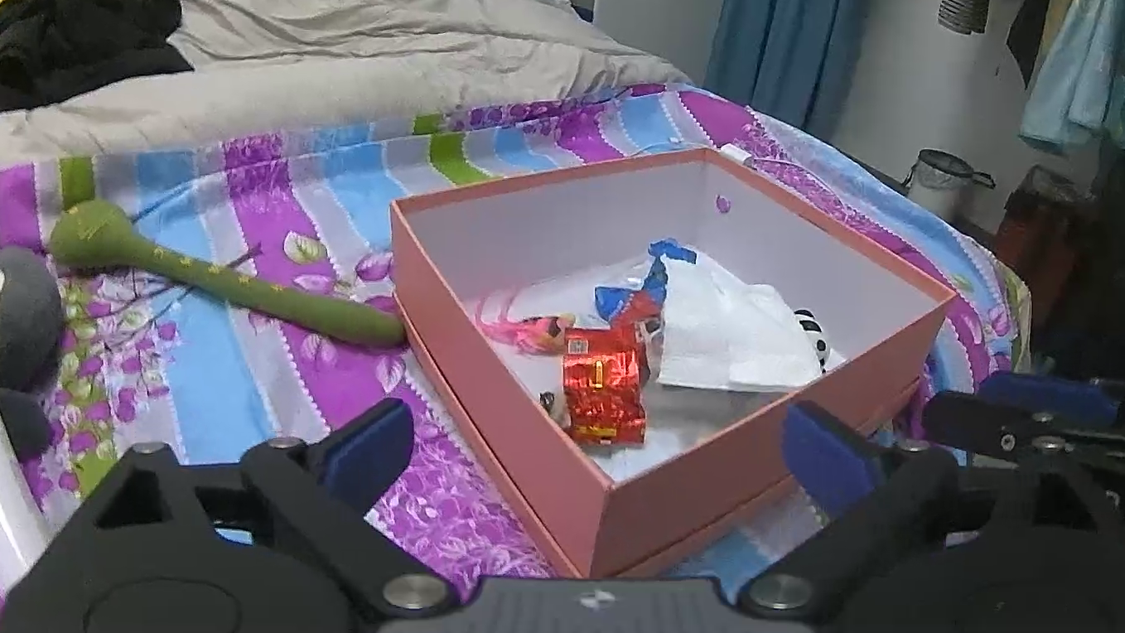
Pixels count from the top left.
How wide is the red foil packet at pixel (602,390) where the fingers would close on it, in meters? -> about 0.058 m
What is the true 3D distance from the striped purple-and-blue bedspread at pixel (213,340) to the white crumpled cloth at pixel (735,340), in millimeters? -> about 430 mm
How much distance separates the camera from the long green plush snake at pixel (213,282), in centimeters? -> about 49.0 cm
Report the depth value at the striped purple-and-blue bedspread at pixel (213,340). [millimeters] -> about 457 mm
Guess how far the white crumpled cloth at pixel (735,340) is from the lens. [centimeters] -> about 43.7 cm
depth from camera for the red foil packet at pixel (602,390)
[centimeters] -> about 43.9 cm
